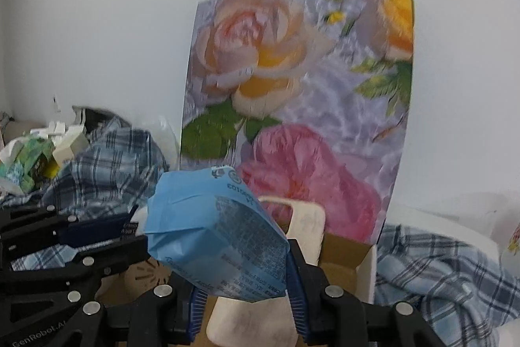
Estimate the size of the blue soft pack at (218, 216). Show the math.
Physical size ≈ 4.7 cm
Edges: (211, 294), (223, 166)
Size in pixels = √((223 − 211)² + (294 − 166)²) = 129 px
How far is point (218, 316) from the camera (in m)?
0.176
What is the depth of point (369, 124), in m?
0.216
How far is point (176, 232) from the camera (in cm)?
6.7
